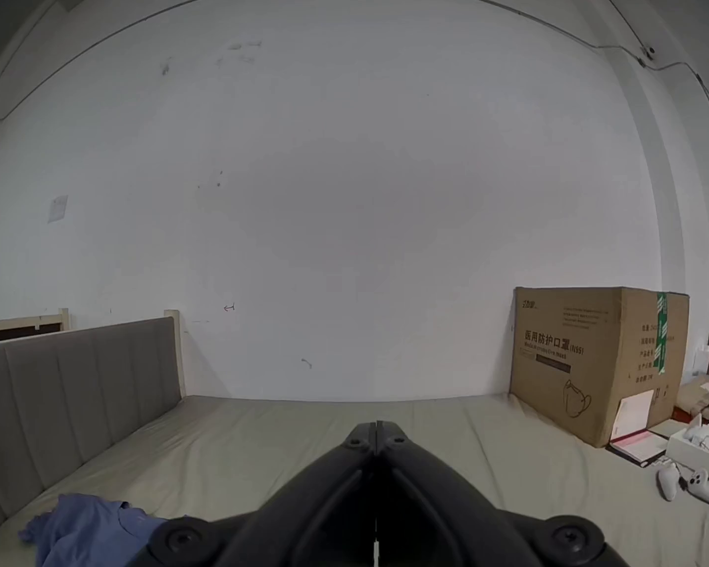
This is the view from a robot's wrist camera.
From the camera, how far is the spot at [186, 329]? Answer in centimetres. Format: JSON
Answer: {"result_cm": 110.7}
At what distance from the camera does the spot at [515, 195] appear? Answer in centimetres. Format: JSON
Answer: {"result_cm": 117.4}
Let me know the depth of the spot at [483, 114]. Answer in centimetres. Format: JSON
Answer: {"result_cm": 118.7}
Depth to the spot at [516, 256], please. Answer in centimetres. Format: JSON
Answer: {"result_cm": 116.3}
Give the depth of the spot at [543, 113] relative to the camera. Answer in centimetres. Format: JSON
Answer: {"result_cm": 119.5}
